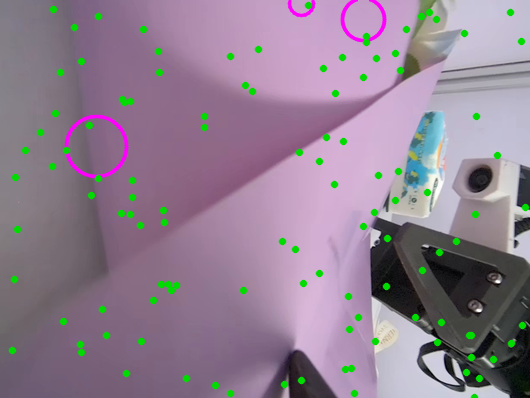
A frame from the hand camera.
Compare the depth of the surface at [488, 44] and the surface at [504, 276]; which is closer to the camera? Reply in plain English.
Of the surface at [504, 276] and the surface at [488, 44], the one nearer the lens is the surface at [504, 276].
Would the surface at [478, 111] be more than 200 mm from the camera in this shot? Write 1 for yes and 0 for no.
1
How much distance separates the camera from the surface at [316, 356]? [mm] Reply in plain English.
From where the picture was taken, the surface at [316, 356] is about 123 mm away.
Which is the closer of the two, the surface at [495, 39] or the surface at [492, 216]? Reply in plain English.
Comparing the surface at [495, 39] and the surface at [492, 216], the smaller distance from the camera belongs to the surface at [492, 216].
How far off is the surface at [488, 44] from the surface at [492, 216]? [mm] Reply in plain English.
Measured point to point, the surface at [492, 216] and the surface at [488, 44] are 302 mm apart.
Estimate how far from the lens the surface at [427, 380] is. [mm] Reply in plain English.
The estimated depth of the surface at [427, 380] from the camera is 634 mm.
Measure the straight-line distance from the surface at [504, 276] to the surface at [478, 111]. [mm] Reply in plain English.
Between the surface at [504, 276] and the surface at [478, 111], the distance is 461 mm.
